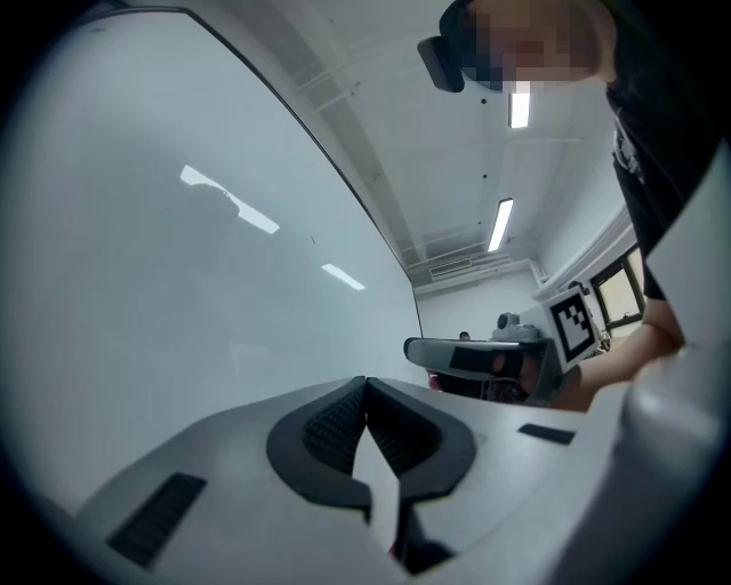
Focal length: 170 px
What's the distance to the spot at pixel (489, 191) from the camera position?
2.24 metres
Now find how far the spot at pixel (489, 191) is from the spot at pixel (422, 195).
1.19 metres
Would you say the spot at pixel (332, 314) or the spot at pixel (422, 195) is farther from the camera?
the spot at pixel (422, 195)
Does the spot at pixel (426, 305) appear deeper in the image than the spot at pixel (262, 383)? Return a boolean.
true
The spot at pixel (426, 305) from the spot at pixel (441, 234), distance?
1.72 metres
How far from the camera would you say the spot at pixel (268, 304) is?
0.13 metres
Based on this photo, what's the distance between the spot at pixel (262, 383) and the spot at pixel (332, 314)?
0.12 metres
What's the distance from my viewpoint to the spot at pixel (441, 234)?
3.22 metres
